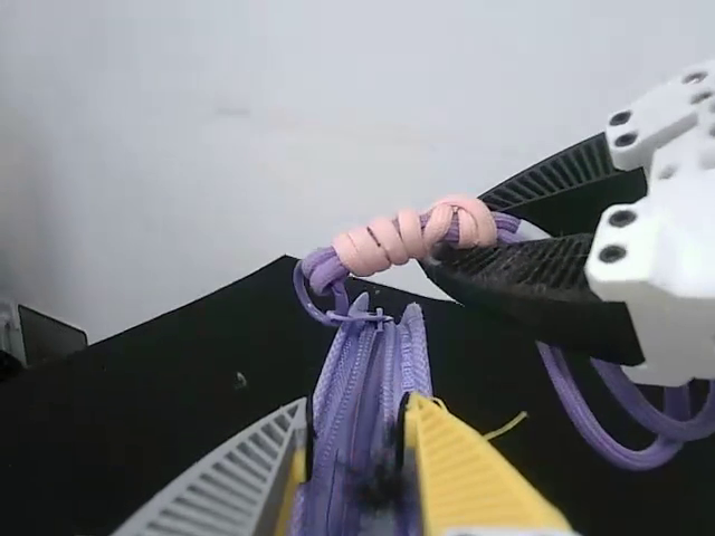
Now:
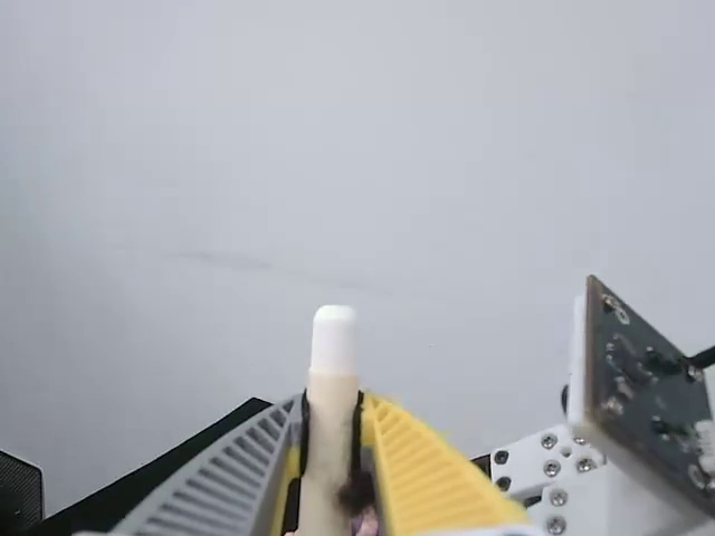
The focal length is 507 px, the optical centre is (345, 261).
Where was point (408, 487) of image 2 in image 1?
on the gripper
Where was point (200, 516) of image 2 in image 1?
on the gripper
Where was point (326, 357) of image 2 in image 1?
moved
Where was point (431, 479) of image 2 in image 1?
on the gripper
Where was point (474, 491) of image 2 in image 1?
on the gripper
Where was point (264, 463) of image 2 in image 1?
on the gripper
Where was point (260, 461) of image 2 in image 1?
on the gripper
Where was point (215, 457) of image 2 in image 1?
on the gripper
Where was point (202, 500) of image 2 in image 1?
on the gripper
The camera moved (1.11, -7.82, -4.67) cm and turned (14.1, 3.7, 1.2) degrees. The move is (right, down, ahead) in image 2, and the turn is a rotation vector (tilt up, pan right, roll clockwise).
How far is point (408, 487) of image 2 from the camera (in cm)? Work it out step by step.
Same point in image 1: it moves with the camera, so can't triangulate
Estimated depth ≈ 8.6 cm
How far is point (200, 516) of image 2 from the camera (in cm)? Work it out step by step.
Same point in image 1: it moves with the camera, so can't triangulate
Estimated depth ≈ 7.6 cm
